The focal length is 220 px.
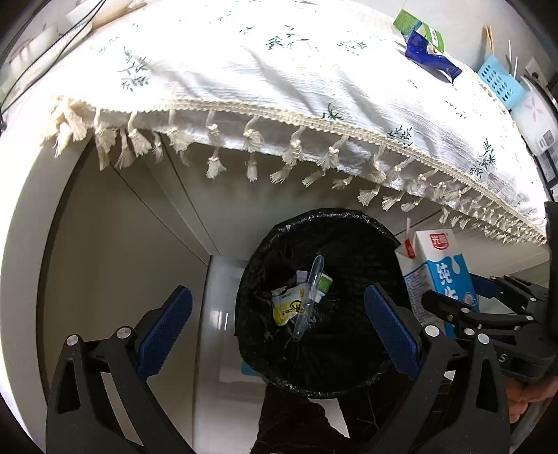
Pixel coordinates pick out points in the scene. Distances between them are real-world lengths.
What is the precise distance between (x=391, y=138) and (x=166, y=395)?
0.640 metres

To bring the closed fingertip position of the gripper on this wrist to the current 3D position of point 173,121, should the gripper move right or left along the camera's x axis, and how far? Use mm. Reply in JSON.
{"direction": "left", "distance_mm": 71}

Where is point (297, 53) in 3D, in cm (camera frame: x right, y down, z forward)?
(1.2, -10.6, 9.7)

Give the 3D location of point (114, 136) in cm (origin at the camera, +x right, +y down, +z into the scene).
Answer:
(-11.6, -6.7, 11.0)

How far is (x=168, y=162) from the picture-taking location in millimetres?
239

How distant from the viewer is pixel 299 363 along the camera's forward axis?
287 millimetres

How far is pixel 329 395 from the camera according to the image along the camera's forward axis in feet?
0.745

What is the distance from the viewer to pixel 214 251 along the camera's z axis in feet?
2.399

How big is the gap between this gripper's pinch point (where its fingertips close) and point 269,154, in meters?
0.100

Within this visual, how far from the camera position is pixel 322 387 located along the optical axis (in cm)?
23.8

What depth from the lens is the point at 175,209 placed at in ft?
1.258

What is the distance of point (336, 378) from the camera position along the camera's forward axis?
26.3 cm

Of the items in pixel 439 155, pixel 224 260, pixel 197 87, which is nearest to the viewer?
pixel 197 87

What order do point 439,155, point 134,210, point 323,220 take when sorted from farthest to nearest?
point 323,220, point 134,210, point 439,155

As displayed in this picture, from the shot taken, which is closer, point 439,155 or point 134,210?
point 439,155

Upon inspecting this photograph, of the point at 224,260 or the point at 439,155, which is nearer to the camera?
the point at 439,155

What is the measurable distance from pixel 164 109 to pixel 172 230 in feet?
1.035

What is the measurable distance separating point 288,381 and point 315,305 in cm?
28.6

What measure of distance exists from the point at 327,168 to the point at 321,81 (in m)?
0.070

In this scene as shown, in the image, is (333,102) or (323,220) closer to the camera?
(333,102)

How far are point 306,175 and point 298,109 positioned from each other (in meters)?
0.091

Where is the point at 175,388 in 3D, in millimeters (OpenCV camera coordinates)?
(-292, 458, 443)

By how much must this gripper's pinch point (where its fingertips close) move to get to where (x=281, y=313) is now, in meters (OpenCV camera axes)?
(0.011, 0.149, 0.318)

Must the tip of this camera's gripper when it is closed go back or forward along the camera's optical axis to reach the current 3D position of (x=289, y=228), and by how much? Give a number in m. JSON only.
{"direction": "forward", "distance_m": 0.159}

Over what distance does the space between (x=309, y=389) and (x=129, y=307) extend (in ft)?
0.907

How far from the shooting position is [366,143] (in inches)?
5.25

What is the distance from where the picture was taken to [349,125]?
0.401 feet
